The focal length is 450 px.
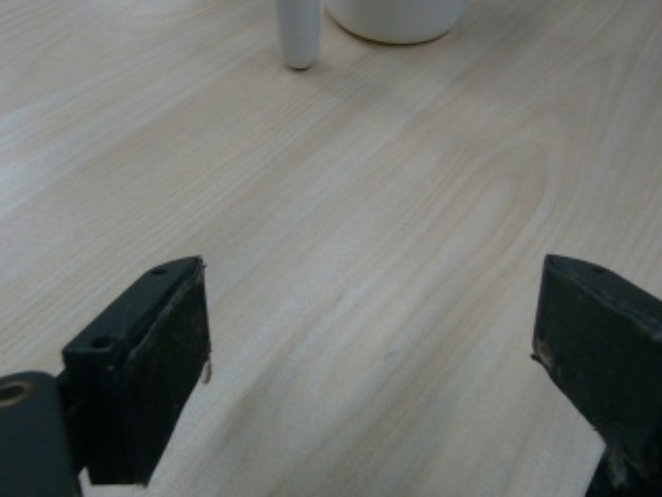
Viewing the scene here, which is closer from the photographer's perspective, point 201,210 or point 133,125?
point 201,210

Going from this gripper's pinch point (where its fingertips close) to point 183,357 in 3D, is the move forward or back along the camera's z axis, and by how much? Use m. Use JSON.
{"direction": "back", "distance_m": 0.028}

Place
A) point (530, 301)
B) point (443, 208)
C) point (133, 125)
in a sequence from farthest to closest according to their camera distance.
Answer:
point (133, 125)
point (443, 208)
point (530, 301)

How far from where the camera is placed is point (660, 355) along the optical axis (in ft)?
0.204

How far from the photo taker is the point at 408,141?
0.585ft

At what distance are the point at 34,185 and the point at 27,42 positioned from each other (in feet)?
0.315

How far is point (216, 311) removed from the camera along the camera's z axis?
13.7 centimetres

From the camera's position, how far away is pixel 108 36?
21.6 cm

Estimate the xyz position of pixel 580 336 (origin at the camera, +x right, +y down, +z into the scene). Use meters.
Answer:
(0.045, 0.016, 0.080)

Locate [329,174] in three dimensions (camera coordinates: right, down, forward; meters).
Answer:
(0.000, -0.027, 0.168)

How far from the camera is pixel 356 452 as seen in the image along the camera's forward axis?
0.380ft

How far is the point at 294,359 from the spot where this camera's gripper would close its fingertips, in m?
0.036

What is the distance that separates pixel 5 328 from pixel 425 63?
0.632 feet

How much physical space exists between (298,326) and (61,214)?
9.4cm

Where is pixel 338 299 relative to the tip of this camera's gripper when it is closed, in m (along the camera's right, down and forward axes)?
(-0.009, 0.008, 0.027)

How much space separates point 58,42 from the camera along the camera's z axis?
21.3cm

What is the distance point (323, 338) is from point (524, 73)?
157 millimetres

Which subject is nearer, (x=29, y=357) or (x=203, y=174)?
(x=29, y=357)

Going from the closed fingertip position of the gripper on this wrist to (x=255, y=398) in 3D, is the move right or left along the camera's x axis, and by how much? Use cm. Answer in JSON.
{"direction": "left", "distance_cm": 3.2}

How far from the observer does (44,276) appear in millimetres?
143

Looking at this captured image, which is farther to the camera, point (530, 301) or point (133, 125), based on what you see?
point (133, 125)

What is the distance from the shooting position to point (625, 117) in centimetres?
18.9

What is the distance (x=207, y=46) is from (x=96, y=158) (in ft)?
0.262

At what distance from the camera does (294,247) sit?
15.0cm

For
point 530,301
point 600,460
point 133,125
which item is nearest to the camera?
point 600,460

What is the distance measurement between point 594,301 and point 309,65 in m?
0.164

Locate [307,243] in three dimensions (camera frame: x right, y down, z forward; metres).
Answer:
(-0.008, -0.002, 0.151)
